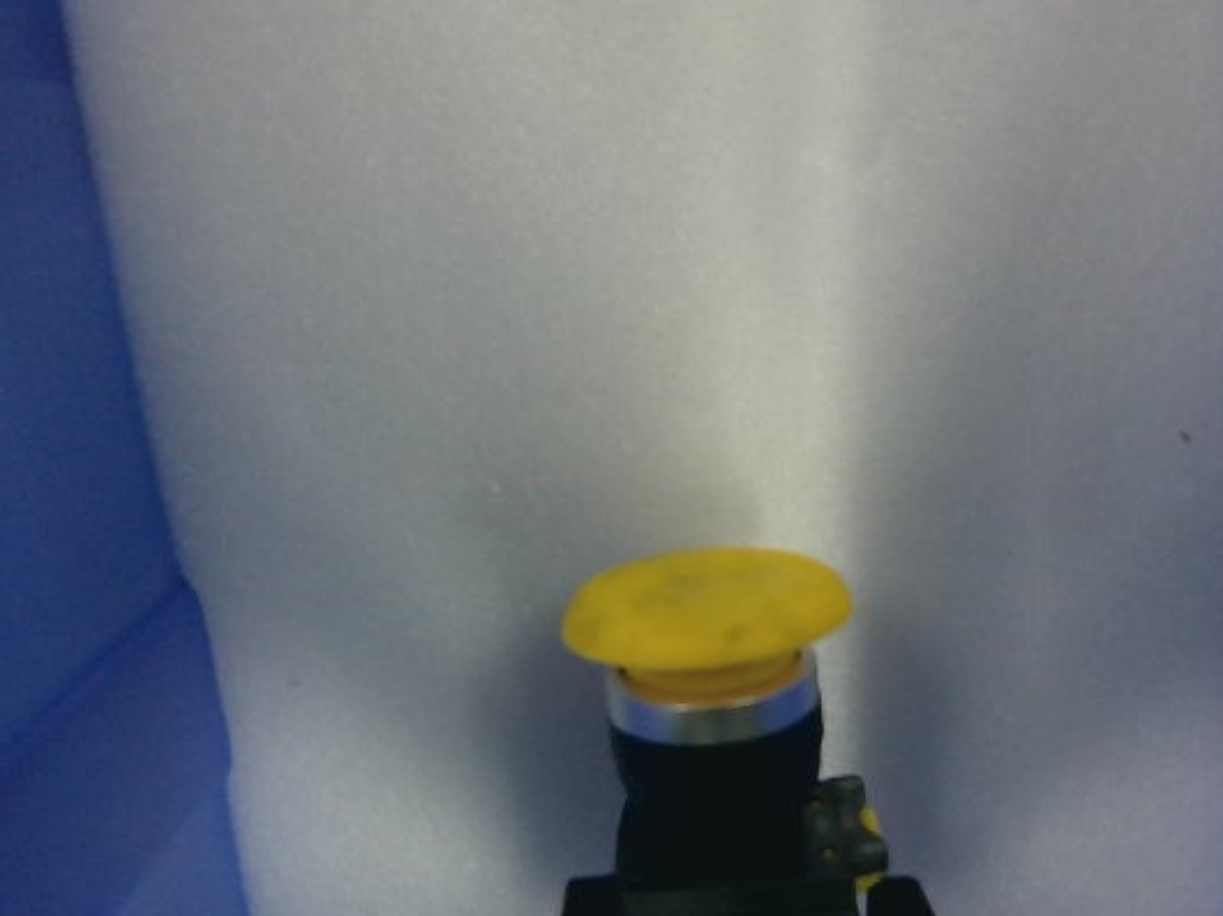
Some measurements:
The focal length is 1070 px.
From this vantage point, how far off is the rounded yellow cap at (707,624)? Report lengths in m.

Close to 0.143 m.

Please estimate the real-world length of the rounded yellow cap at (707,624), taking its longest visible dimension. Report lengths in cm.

3.9 cm.

